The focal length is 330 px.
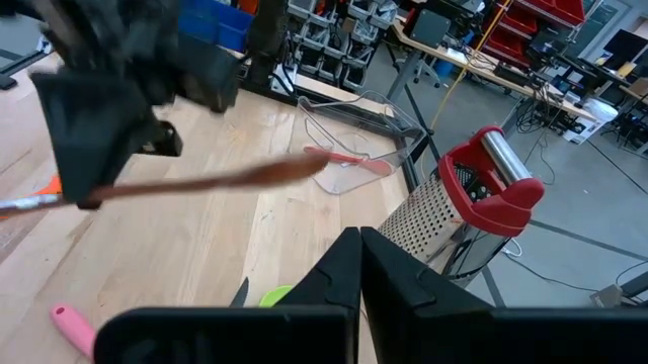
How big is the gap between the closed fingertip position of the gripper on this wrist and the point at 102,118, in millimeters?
189

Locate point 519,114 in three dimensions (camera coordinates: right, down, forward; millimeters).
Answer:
(1739, -620, 2916)

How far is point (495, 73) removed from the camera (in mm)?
2472

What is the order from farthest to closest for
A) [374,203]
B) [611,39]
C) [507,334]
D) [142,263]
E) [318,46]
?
1. [611,39]
2. [318,46]
3. [374,203]
4. [142,263]
5. [507,334]

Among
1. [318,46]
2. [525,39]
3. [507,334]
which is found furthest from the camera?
[525,39]

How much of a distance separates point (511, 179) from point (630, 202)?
4983 mm

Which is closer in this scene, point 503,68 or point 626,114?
point 503,68

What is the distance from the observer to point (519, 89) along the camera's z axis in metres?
2.48

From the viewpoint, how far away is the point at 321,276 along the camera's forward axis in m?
0.07

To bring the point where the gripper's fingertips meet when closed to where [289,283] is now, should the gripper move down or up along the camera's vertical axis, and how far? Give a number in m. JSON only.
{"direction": "down", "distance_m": 0.111}

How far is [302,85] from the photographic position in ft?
2.82

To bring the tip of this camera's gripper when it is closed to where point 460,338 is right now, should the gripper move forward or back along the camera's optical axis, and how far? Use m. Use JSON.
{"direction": "back", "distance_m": 0.068}

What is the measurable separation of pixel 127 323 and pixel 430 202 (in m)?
0.39

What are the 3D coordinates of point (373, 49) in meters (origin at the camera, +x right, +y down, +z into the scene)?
(0.358, -1.003, 2.435)

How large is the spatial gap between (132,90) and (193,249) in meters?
0.26

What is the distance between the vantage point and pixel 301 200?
552mm

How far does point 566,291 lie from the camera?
2159mm

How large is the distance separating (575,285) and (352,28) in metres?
2.37

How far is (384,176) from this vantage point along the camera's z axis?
69.9 cm

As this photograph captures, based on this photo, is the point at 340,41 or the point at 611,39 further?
the point at 611,39

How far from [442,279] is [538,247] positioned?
287.5 cm

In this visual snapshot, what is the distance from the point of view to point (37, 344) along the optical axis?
0.958 ft

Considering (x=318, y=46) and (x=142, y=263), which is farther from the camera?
(x=318, y=46)

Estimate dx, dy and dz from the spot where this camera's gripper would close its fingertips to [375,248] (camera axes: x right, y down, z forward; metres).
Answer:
(0.003, -0.002, -0.022)

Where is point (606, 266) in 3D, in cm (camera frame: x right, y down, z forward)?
(224.6, 65.6, 259.6)

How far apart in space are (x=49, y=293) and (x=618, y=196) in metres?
5.20

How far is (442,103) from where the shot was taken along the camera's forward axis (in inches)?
143.58
